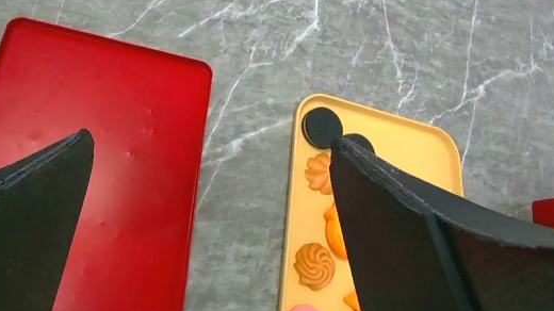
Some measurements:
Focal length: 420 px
[request] Which vertical rule-of-thirds line is the yellow tray seen at 413,146 nearer to: left or right?
[reply] right
[request] Of the gripper's left or right sides in the wrist camera view, which one lacks the orange flower cookie seen at 314,262?
[reply] left
[request] Is the yellow tray seen at 413,146 closer to the image's right edge than to its left edge?
[reply] yes
[request] If you pull the red tray seen at 59,81 toward the centre of the photo, on which side of it are you, right or left?
[reply] right
